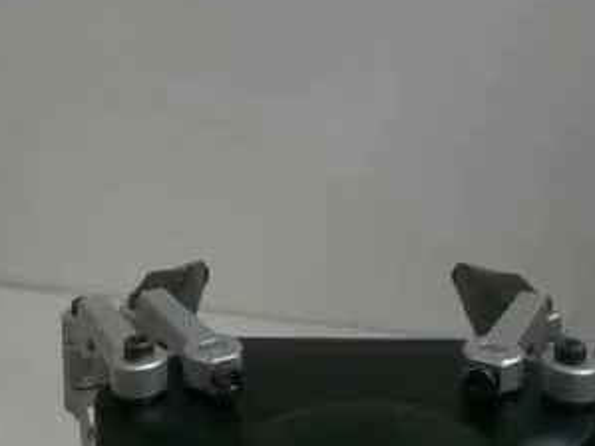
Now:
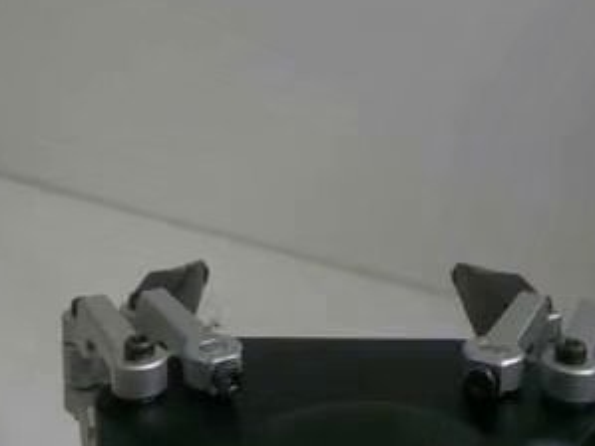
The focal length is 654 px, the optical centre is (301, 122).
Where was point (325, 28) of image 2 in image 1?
[288, 107]
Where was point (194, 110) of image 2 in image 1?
[177, 198]
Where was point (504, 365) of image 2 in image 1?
on the gripper
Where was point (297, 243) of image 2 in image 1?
[293, 310]
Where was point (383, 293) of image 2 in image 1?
hidden
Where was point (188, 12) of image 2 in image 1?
[158, 108]
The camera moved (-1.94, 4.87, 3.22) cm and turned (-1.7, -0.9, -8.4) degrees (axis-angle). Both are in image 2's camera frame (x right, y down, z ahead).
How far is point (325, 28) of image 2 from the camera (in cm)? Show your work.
In image 1: (288, 107)
Lens distortion: small
With the camera's turn undone = (288, 107) rotated by (1.7, 0.9, 8.4) degrees = (302, 87)
Disparity in y = 87 - 28 = 59 px
Pixels from centre = 87 - 122 = -35 px
Depth = (focal length * move down - pixels from centre * move ahead) / disparity = (654 * 4.87 - (-35) * 3.22) / 59 = (3184.98 - (-112.7)) / 59 = 3297.68 / 59 = 55.9 cm
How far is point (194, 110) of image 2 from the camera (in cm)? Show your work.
In image 1: (177, 198)
Lens distortion: small
With the camera's turn undone = (177, 198) rotated by (1.7, 0.9, 8.4) degrees = (180, 160)
Disparity in y = 160 - 110 = 50 px
Pixels from centre = 160 - 122 = 38 px
Depth = (focal length * move down - pixels from centre * move ahead) / disparity = (654 * 4.87 - 38 * 3.22) / 50 = (3184.98 - 122.36) / 50 = 3062.62 / 50 = 61.3 cm
